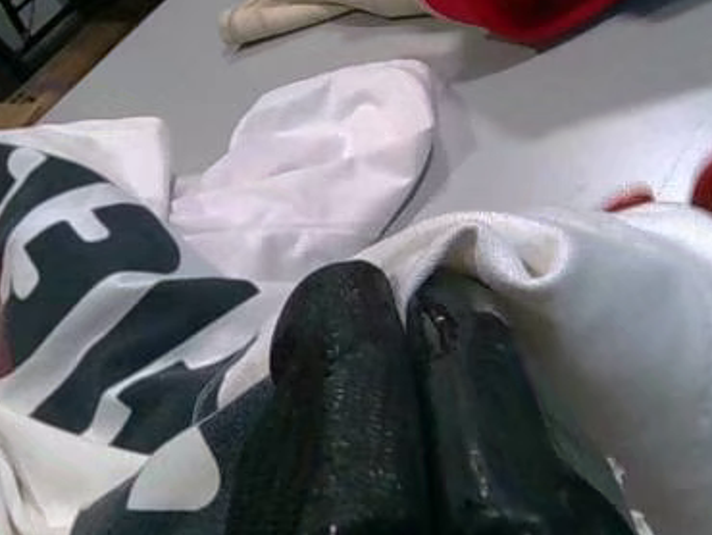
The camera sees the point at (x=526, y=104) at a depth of 36.2 cm.
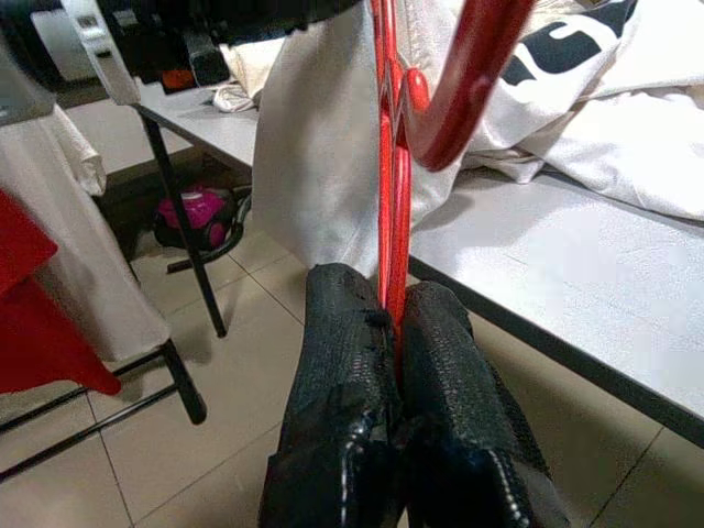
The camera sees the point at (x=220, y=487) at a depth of 87.4 cm.
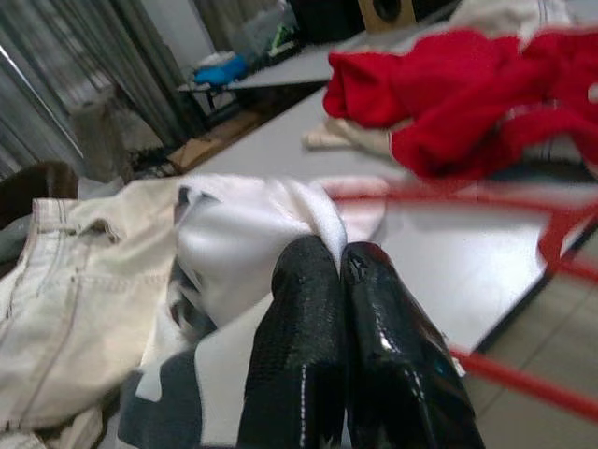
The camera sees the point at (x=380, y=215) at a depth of 39.4 cm.
